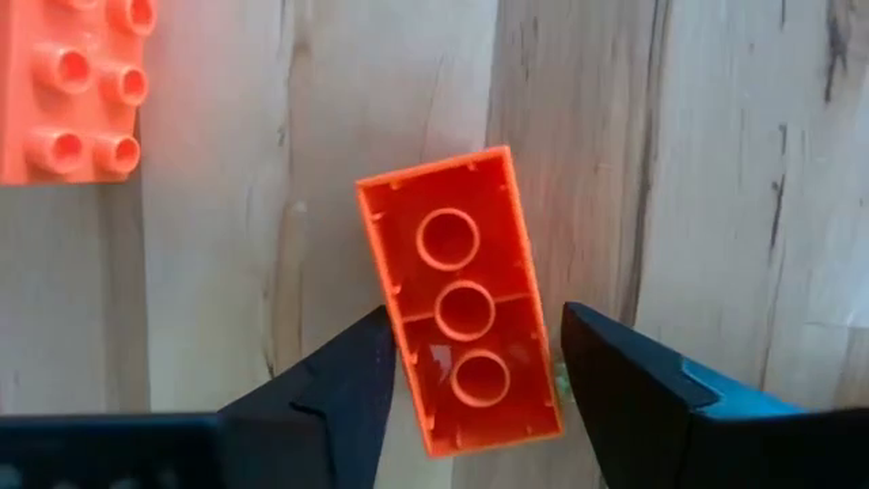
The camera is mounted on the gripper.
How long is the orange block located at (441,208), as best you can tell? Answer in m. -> About 0.064 metres
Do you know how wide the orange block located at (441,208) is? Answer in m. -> About 0.031 metres
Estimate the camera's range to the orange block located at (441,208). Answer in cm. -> About 9.2 centimetres
